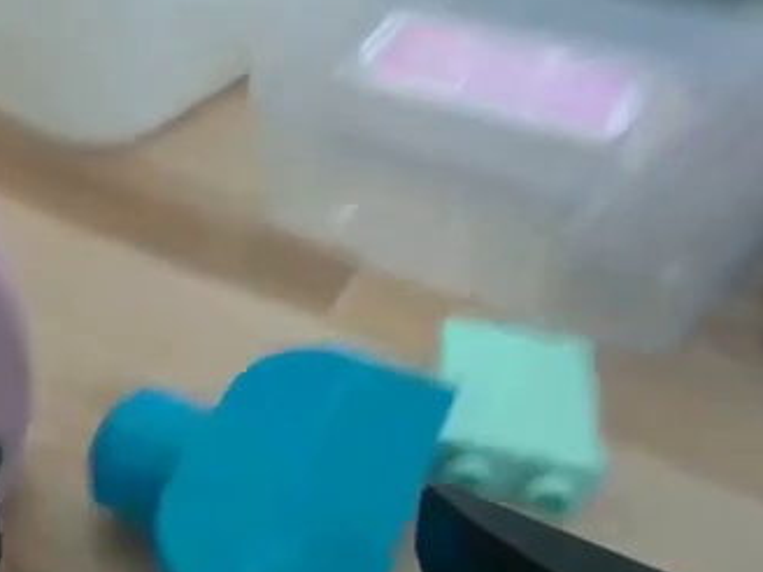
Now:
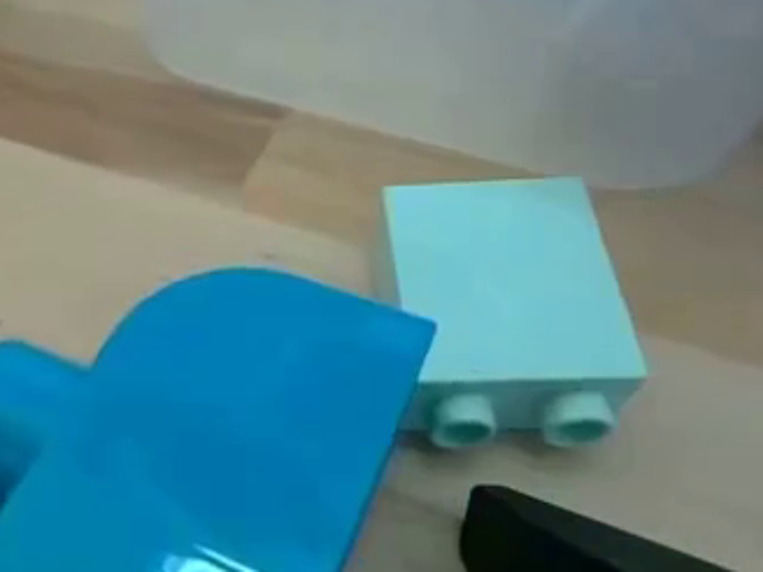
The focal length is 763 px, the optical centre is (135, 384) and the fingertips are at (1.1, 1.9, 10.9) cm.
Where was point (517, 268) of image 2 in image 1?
[525, 382]
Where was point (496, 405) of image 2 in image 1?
[492, 468]
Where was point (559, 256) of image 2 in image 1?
[555, 378]
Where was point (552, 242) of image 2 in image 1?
[552, 369]
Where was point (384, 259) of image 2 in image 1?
[436, 368]
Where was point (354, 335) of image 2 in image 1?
[393, 396]
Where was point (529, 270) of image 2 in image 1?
[533, 384]
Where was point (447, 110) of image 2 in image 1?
[478, 271]
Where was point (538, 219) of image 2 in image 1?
[541, 352]
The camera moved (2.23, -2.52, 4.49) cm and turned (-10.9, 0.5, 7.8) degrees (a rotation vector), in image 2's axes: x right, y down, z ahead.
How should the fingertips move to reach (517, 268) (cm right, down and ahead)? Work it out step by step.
Match in image 1: (525, 382)
Lens distortion: small
Without the rotation = (525, 382) rotated by (10.9, -0.5, -7.8) degrees = (513, 182)
Disparity in y = 182 - 268 = -86 px
Pixels from centre = 182 - 384 = -202 px
Depth = (focal length * move down - pixels from centre * move ahead) / disparity = (763 * (-2.52) - (-202) * 4.49) / (-86) = (-1922.76 - (-906.98)) / (-86) = -1015.78 / (-86) = 11.8 cm
Right of the camera = (x - centre x) * depth / focal length = (517 - 135) * 11.8 / 763 = 5.9 cm
Down from the camera = (y - centre y) * depth / focal length = (268 - 384) * 11.8 / 763 = -1.8 cm
From the fingertips = (right, down, depth) - fingertips = (5.9, -1.8, 11.8) - (1.1, 1.9, 10.9) = (4.8, -3.7, 0.9) cm
Between the fingers? no
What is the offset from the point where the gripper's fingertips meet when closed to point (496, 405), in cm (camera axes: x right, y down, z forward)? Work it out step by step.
Match in image 1: (492, 468)
Lens distortion: small
Without the rotation = (492, 468) rotated by (10.9, -0.5, -7.8) degrees = (483, 274)
Disparity in y = 274 - 405 = -131 px
Pixels from centre = 274 - 384 = -110 px
Depth = (focal length * move down - pixels from centre * move ahead) / disparity = (763 * (-2.52) - (-110) * 4.49) / (-131) = (-1922.76 - (-493.9)) / (-131) = -1428.86 / (-131) = 10.9 cm
Right of the camera = (x - centre x) * depth / focal length = (496 - 135) * 10.9 / 763 = 5.2 cm
Down from the camera = (y - centre y) * depth / focal length = (405 - 384) * 10.9 / 763 = 0.3 cm
From the fingertips = (right, down, depth) - fingertips = (5.2, 0.3, 10.9) - (1.1, 1.9, 10.9) = (4.1, -1.6, 0.0) cm
Between the fingers? maybe
